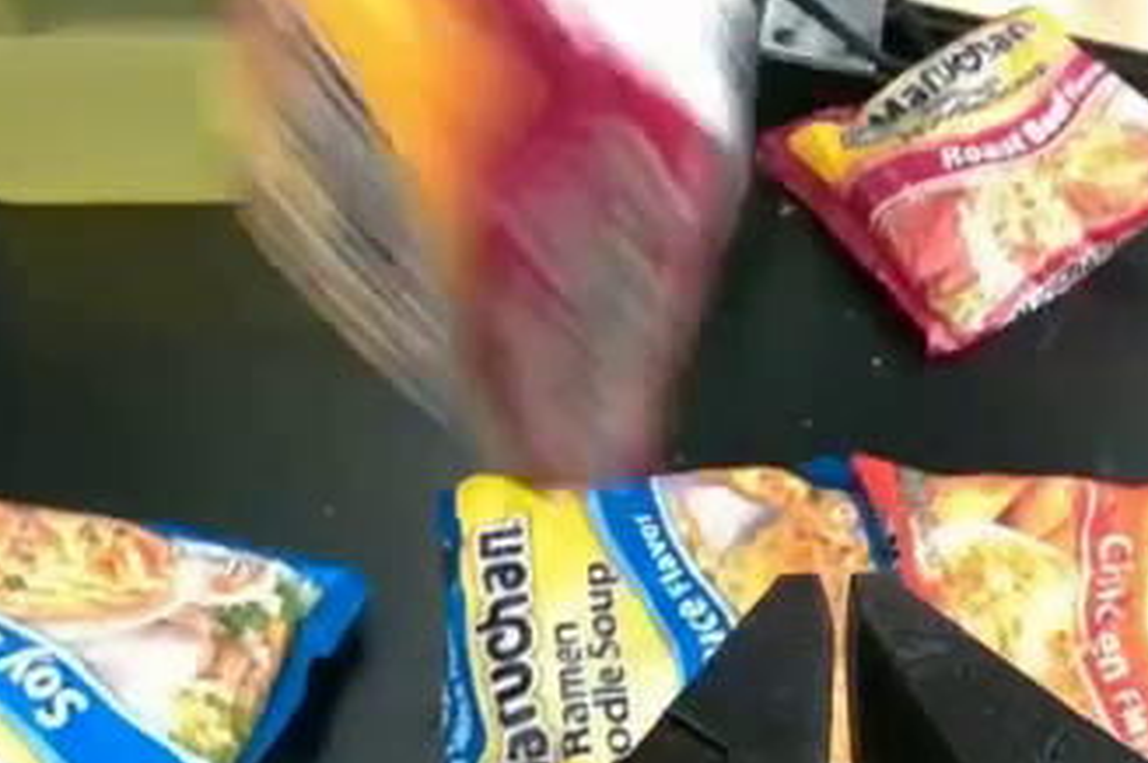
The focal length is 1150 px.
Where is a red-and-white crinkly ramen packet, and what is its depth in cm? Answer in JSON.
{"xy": [1009, 162], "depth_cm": 41.2}
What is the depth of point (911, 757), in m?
0.08
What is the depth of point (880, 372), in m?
0.39
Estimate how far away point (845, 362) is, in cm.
39.0
